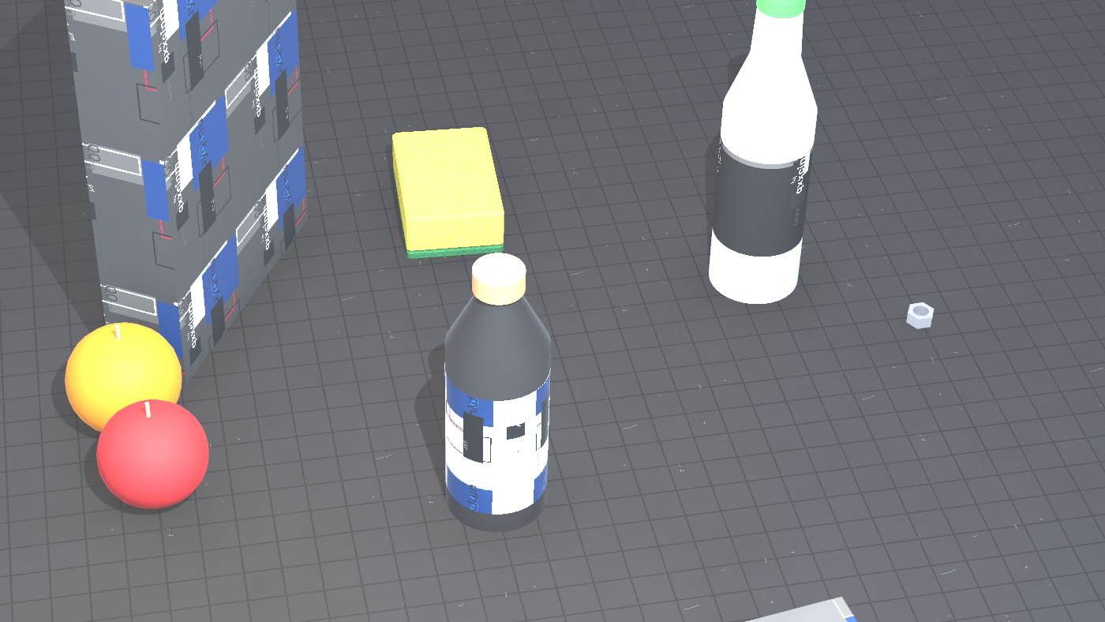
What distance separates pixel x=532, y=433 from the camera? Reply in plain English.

The depth is 1.35m.

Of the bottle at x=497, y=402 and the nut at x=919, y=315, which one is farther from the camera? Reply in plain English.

The nut is deeper.

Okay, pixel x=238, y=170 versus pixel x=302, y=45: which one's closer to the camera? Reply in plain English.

That's pixel x=238, y=170.

